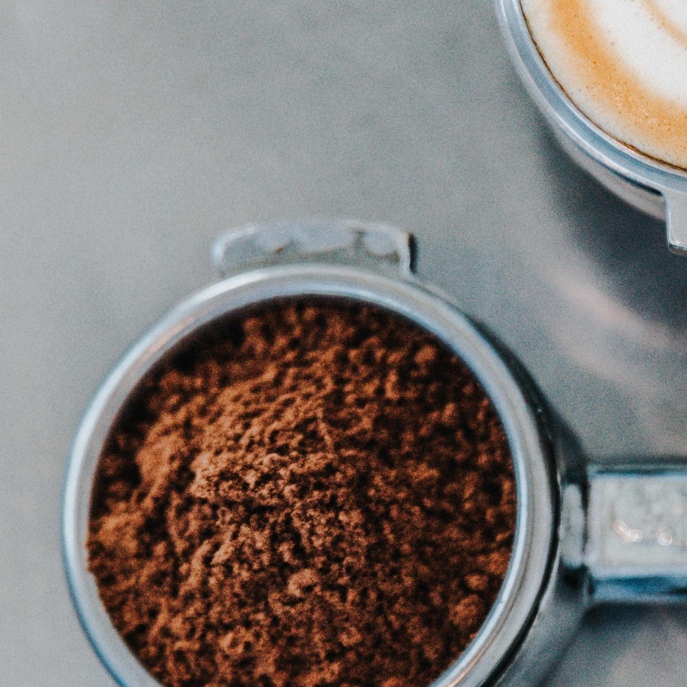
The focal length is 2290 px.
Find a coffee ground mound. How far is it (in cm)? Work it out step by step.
Location: (304, 515)
Opposite edges: (163, 684), (439, 346)
Span in pixels = sqrt((439 - 163)^2 + (684 - 346)^2) = 436 px
Real span: about 5.8 cm
Distance = focal length * real span / span in pixels = 2290 * 5.8 / 436 = 30.5 cm
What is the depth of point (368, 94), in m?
0.350
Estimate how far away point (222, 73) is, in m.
0.352
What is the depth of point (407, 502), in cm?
30.3
